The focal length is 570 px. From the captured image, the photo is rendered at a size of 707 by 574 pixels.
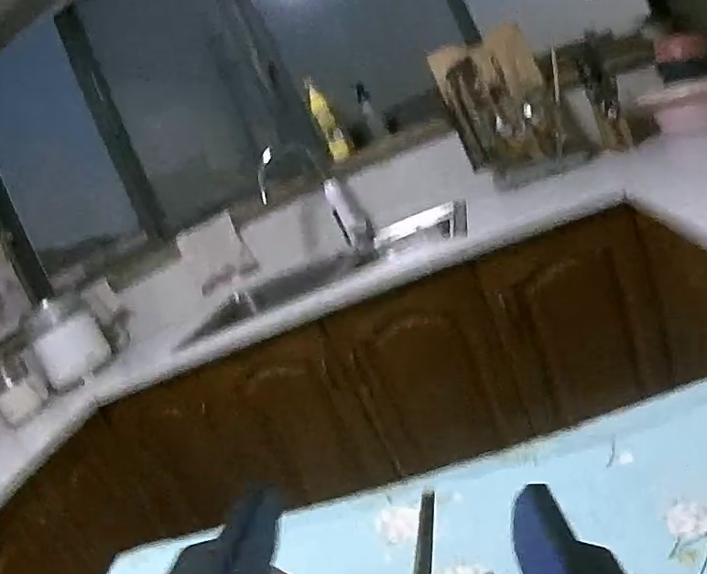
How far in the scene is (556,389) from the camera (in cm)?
108.8

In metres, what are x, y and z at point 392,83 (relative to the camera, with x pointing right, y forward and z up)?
(0.111, 1.625, 0.620)

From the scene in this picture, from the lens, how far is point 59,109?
183.9cm

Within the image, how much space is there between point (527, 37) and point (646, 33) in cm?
35.1

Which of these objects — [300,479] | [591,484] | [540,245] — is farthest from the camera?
[300,479]

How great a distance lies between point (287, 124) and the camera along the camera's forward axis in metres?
1.716

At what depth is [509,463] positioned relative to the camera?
42.4 centimetres

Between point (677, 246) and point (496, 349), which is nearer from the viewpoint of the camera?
point (677, 246)

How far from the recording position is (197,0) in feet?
5.455

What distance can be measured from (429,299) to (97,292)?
1.244m

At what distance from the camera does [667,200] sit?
747 millimetres

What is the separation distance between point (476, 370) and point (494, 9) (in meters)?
1.095

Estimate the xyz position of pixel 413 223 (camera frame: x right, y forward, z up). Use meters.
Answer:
(0.151, 1.416, 0.162)

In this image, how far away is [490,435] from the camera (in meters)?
1.141

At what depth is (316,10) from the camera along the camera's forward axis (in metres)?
1.612

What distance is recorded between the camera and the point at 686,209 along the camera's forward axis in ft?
2.219

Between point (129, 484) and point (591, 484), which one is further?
point (129, 484)

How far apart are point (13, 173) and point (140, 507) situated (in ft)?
4.820

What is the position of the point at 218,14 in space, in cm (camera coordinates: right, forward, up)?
(-45.1, 166.3, 90.9)

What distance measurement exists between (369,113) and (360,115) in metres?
0.060

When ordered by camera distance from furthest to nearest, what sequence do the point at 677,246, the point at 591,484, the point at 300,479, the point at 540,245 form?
the point at 300,479 > the point at 540,245 > the point at 677,246 > the point at 591,484

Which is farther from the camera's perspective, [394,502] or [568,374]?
[568,374]

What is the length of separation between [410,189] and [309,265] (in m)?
0.350
